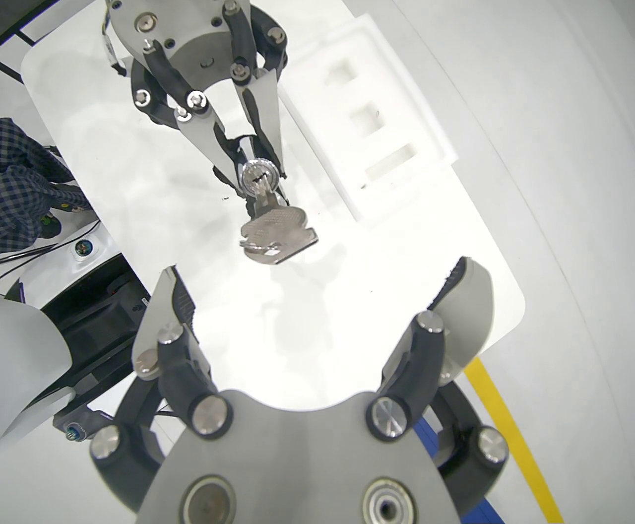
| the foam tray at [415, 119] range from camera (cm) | 40.4 |
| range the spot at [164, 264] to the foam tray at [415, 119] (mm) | 515 |
